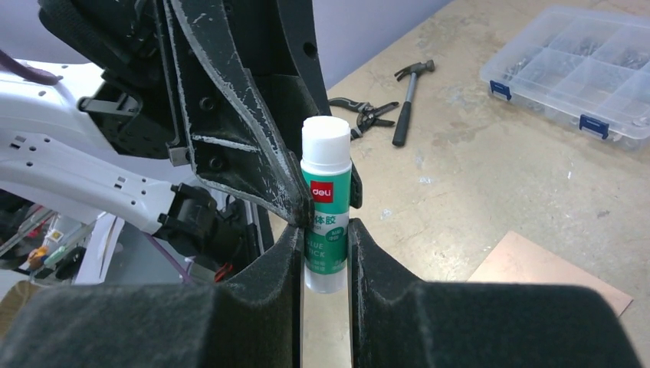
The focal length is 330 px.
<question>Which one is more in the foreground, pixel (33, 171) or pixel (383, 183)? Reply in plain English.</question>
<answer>That's pixel (33, 171).</answer>
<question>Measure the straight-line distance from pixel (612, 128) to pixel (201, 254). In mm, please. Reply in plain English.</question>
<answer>About 527mm, straight-line.</answer>
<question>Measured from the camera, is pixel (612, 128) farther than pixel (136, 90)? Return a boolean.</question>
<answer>True</answer>
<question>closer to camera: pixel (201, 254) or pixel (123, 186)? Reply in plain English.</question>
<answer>Pixel (123, 186) is the nearer one.</answer>
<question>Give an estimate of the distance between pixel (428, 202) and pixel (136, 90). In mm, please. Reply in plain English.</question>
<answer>340mm</answer>
